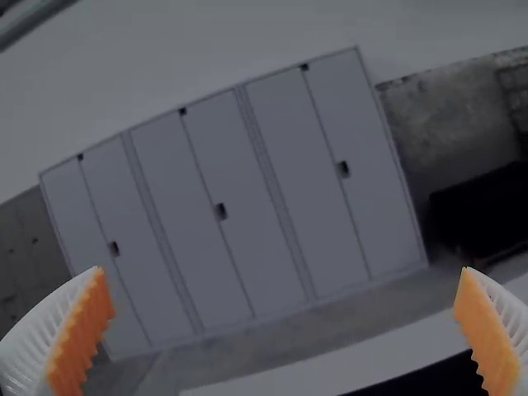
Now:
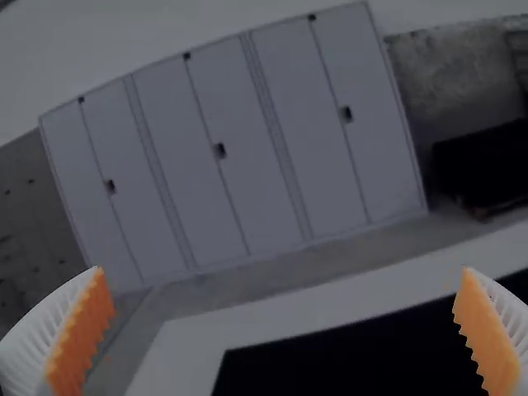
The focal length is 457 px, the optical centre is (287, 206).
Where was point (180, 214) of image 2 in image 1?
[184, 276]
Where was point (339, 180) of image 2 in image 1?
[340, 239]
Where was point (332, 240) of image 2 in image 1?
[335, 298]
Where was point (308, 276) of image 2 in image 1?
[312, 335]
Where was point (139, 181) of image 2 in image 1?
[142, 245]
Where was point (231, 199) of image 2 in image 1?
[234, 261]
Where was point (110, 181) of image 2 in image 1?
[113, 243]
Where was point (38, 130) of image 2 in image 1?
[39, 187]
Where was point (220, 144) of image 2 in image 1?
[221, 204]
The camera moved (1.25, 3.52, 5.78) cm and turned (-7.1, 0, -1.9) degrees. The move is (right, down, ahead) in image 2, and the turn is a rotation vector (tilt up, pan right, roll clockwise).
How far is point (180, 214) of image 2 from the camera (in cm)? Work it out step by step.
In image 1: (184, 276)
Lens distortion: small
With the camera's turn undone = (184, 276) rotated by (7.1, 0, 1.9) degrees = (184, 215)
Shift in x = 184 − 180 = 4 px, too small to triangulate
Estimated depth ≈ 359.0 cm
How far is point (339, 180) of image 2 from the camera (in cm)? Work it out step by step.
In image 1: (340, 239)
Lens distortion: small
With the camera's turn undone = (340, 239) rotated by (7.1, 0, 1.9) degrees = (340, 184)
Shift in y = 184 − 180 = 4 px, too small to triangulate
Estimated depth ≈ 347.3 cm
